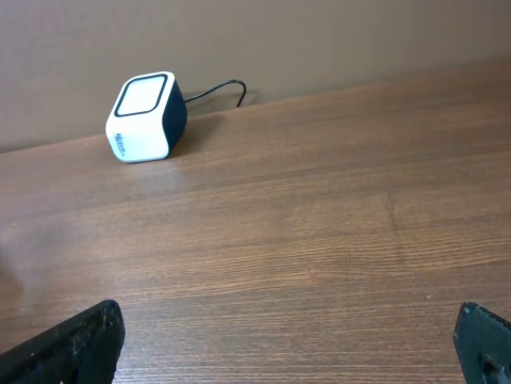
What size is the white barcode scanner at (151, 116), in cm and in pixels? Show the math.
Physical size ≈ 11.4 cm
Edge pixels: (106, 123), (186, 111)
Size in pixels = √((186 − 106)² + (123 − 111)²) = 81 px
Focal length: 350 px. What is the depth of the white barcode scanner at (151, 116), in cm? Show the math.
Depth = focal length × physical size / size in pixels = 350 × 11.4 / 81 = 49.3 cm
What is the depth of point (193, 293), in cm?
28.8
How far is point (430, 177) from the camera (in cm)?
34.6
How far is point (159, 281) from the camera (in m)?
0.307
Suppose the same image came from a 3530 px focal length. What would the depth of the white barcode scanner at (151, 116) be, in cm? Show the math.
Depth = focal length × physical size / size in pixels = 3530 × 11.4 / 81 = 496.8 cm
